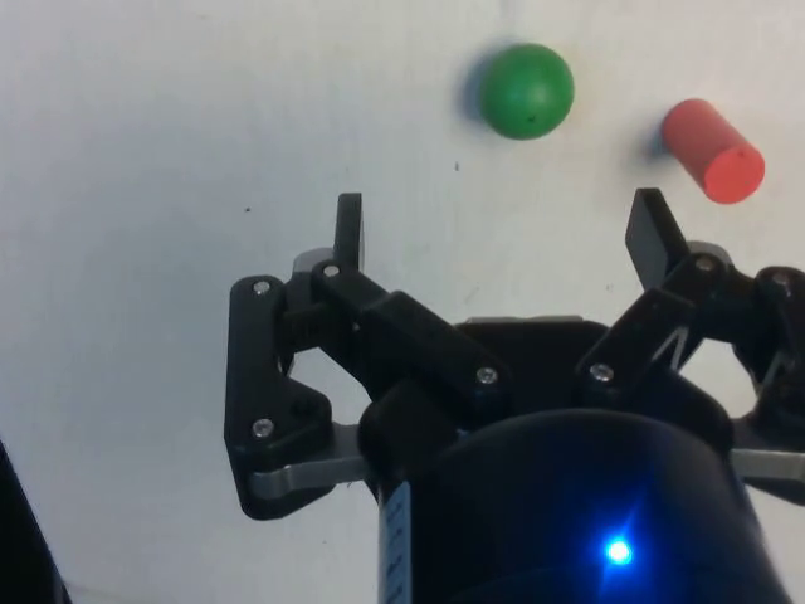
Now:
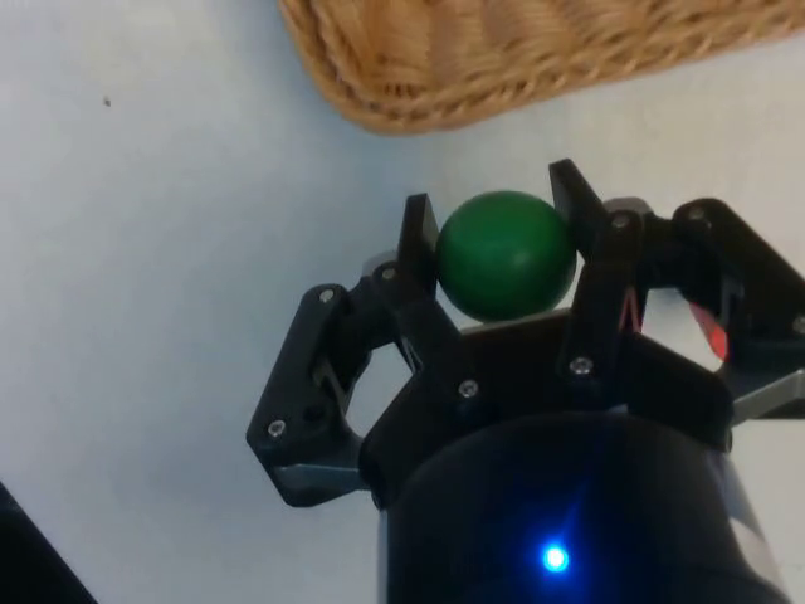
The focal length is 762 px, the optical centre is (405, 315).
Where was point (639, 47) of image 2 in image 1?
out of view
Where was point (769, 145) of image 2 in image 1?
[776, 20]
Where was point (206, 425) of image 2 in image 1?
[170, 211]
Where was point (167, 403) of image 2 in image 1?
[135, 176]
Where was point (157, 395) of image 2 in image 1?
[126, 164]
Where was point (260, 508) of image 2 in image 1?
[202, 320]
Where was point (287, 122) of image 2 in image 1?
out of view
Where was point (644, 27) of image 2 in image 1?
out of view
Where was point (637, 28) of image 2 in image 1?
out of view
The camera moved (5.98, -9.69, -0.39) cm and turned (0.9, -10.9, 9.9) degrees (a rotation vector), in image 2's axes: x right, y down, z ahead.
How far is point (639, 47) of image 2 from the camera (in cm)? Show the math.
Match in image 1: out of view, so can't triangulate
Estimated depth: about 25.9 cm
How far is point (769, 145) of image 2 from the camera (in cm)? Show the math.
Match in image 1: (776, 20)
Lens distortion: small
Corrected for the turn = (776, 20) rotated by (-0.9, 10.9, -9.9) degrees = (907, -78)
Parallax in y = -78 - 145 = -223 px
Pixels from centre = -78 - 315 = -393 px
Depth = (focal length * move down - pixels from centre * move ahead) / parallax = (762 * (-9.69) - (-393) * (-0.39)) / (-223) = (-7383.78 - 153.27) / (-223) = -7537.05 / (-223) = 33.8 cm
